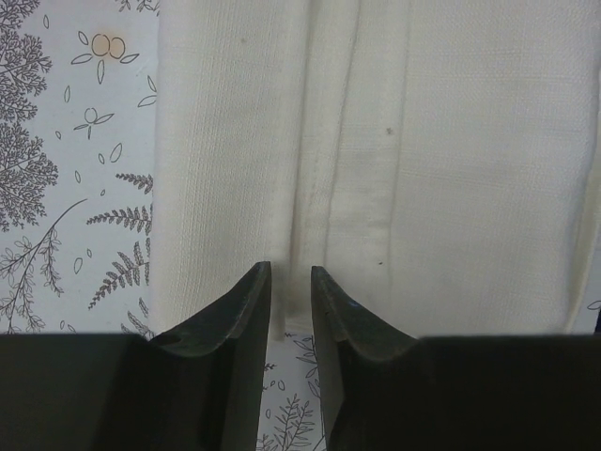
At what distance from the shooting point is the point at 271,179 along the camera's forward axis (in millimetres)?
150

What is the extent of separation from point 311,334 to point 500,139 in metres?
0.113

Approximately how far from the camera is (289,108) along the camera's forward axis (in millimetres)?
147

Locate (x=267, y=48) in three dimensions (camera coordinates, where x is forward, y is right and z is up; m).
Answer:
(0.142, -0.010, 0.070)

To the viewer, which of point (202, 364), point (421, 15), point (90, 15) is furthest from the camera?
point (90, 15)

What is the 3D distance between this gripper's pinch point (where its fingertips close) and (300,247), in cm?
1.4

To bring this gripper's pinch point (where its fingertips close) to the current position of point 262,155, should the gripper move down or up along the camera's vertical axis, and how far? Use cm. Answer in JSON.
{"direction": "up", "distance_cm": 4.7}

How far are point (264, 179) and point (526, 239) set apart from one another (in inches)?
4.17

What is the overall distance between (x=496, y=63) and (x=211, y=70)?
108 millimetres

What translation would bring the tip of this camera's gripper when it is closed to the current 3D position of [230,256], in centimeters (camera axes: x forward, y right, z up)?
(0.3, -2.4, 0.7)

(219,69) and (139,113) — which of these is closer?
(219,69)

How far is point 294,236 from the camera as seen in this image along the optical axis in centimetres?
15.7

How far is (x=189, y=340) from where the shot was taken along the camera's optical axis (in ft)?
0.240

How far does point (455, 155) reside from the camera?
5.68 inches

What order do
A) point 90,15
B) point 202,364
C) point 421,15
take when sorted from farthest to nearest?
1. point 90,15
2. point 421,15
3. point 202,364

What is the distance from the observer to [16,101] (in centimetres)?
17.4

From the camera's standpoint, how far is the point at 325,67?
147 mm

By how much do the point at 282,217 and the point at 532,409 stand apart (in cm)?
12.6

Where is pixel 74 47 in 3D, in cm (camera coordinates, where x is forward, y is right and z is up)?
(16.6, -10.0, 8.3)

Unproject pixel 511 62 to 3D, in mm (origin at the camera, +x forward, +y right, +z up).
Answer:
(136, 82, 62)

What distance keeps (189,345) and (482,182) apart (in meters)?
0.126

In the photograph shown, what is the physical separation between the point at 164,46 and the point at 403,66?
9.3 cm

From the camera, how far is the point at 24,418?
0.030 metres

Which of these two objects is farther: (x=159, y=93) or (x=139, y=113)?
(x=139, y=113)

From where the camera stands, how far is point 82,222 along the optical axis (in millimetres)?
178

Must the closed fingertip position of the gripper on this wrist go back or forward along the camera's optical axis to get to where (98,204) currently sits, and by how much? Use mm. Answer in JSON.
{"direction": "forward", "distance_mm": 26}

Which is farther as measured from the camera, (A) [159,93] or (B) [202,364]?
(A) [159,93]
